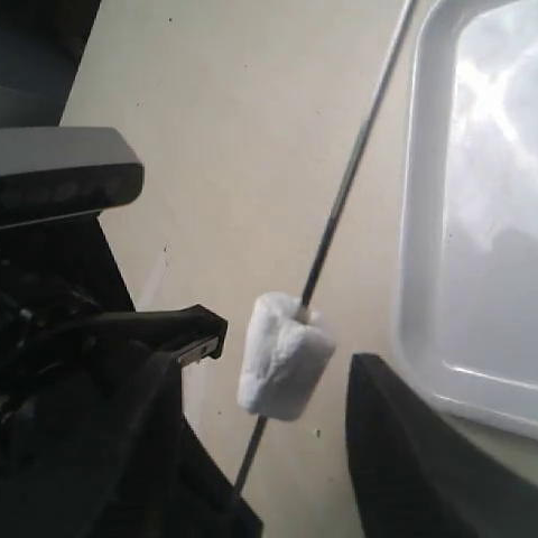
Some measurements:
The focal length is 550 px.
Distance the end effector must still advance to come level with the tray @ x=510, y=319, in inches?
About 3.9 inches.

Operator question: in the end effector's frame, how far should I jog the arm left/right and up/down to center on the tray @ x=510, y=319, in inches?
Right by 3.9 inches / down by 1.4 inches.

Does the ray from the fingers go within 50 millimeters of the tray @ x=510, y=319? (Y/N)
N

